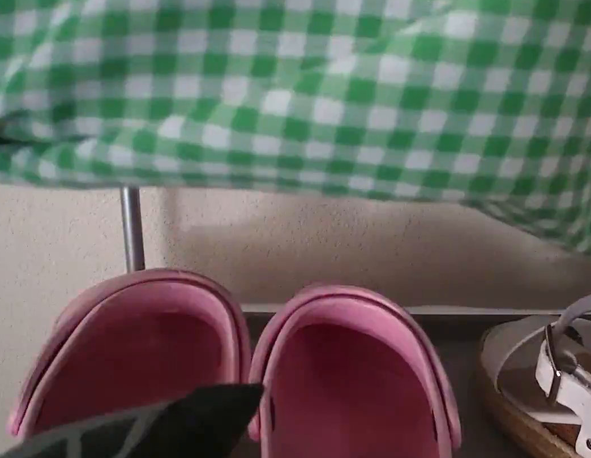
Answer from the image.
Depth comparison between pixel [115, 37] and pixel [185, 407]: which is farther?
pixel [185, 407]

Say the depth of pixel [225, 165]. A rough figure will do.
0.08 m

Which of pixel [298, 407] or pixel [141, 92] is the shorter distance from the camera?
pixel [141, 92]

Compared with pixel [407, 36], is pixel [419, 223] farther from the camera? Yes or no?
yes

